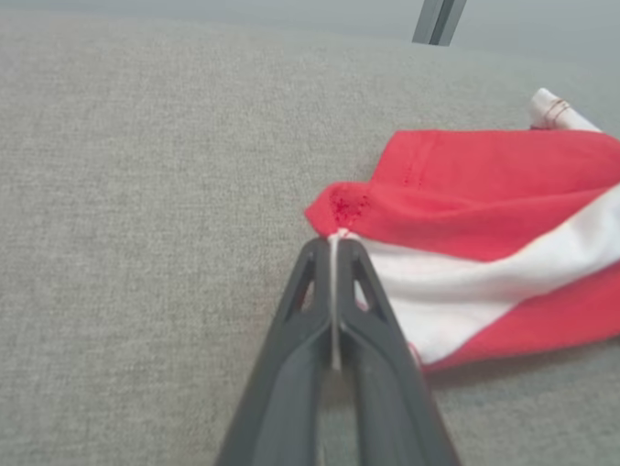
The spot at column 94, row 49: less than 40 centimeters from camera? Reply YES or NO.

YES.

